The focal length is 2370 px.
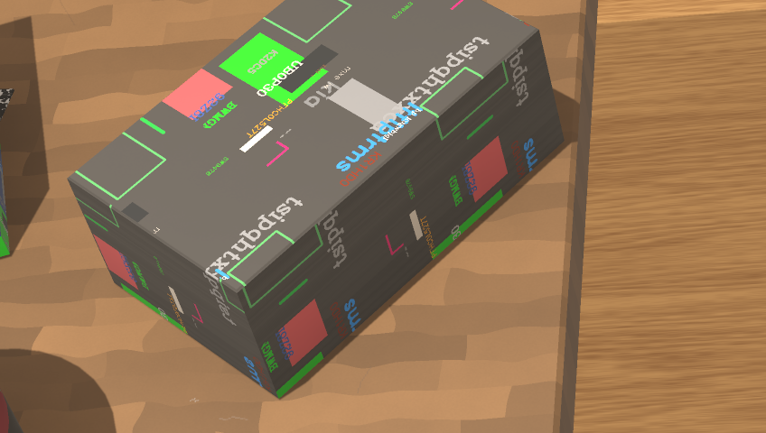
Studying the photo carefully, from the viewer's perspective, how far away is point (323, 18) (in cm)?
89.0

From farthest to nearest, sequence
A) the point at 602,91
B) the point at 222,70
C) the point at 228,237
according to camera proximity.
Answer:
the point at 602,91 → the point at 222,70 → the point at 228,237

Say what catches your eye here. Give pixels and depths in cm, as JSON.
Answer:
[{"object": "box", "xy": [318, 171], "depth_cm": 83.6}]

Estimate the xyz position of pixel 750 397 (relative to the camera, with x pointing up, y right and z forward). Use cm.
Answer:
(-13.1, 26.5, 171.7)

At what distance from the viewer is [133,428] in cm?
85.4

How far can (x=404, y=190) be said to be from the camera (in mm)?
847

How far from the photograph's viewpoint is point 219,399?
2.804ft

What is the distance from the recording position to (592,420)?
5.686ft

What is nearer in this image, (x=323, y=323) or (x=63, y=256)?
(x=323, y=323)

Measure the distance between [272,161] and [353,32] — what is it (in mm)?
67

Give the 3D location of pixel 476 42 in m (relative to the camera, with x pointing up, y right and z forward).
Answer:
(0.063, 0.034, 0.863)

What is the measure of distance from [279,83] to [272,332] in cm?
9.9

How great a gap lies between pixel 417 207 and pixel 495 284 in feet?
0.133

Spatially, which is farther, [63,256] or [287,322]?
[63,256]

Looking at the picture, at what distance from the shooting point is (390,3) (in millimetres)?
888

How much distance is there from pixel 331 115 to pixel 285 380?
3.80 inches

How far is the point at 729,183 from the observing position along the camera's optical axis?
6.106ft

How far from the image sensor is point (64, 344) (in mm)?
889
